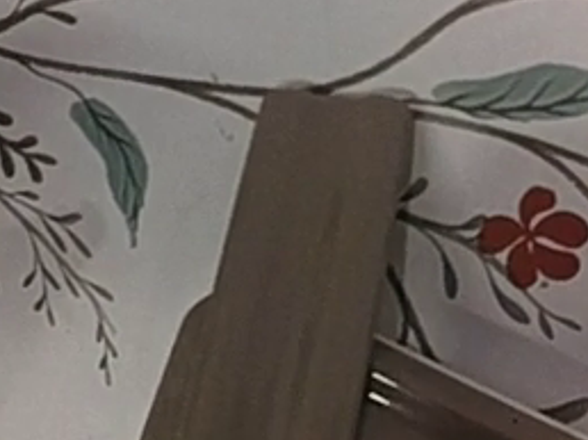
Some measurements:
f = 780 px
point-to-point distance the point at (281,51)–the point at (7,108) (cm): 6
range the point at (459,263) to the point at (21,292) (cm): 8
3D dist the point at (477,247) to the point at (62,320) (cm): 8
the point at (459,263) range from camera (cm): 12
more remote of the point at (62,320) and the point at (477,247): point at (62,320)
